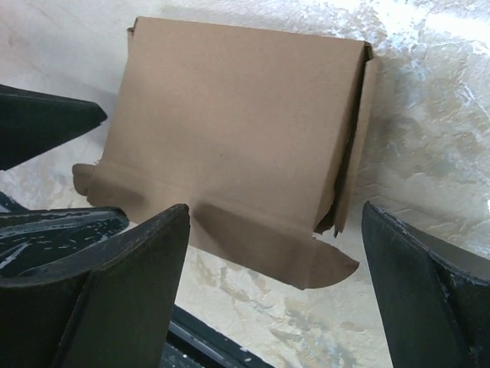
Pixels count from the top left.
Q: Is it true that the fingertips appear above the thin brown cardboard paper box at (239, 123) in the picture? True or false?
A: False.
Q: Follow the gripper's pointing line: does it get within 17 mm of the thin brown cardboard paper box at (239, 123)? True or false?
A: False.
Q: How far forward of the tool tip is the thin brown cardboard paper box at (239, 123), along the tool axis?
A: About 3.1 cm.
